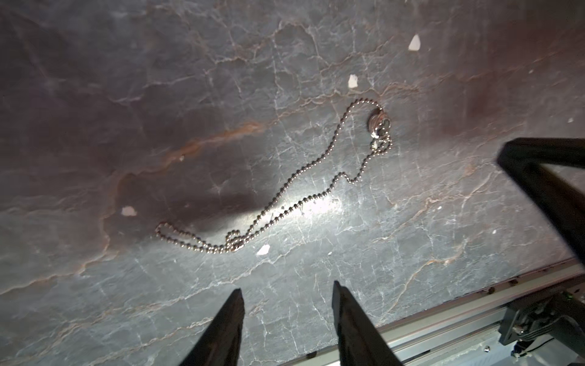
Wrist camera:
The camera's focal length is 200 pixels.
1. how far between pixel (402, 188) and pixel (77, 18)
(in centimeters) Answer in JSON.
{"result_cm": 20.3}
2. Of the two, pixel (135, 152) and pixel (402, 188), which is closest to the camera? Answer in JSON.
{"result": "pixel (135, 152)"}
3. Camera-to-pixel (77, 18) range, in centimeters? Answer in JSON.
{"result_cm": 8.2}
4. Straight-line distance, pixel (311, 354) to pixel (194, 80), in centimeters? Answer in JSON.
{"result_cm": 23.5}
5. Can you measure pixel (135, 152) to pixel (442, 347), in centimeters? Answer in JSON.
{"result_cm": 37.9}
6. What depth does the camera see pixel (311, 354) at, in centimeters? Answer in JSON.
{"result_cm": 19.9}
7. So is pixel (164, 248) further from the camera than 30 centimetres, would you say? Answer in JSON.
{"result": false}
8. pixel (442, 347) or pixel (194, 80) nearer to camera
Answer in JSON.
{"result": "pixel (194, 80)"}
